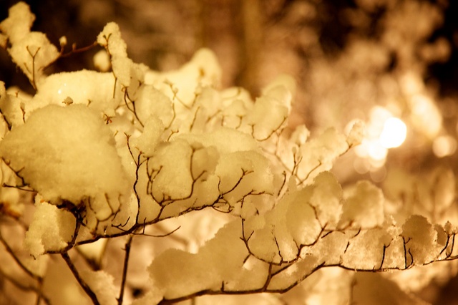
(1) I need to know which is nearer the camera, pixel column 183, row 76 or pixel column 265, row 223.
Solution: Pixel column 265, row 223
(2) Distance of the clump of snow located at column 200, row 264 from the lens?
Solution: 67.7 cm
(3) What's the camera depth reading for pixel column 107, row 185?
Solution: 58.8 cm
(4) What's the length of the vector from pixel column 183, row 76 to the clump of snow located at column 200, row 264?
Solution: 36.4 cm
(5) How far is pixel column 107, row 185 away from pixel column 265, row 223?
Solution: 17.9 cm
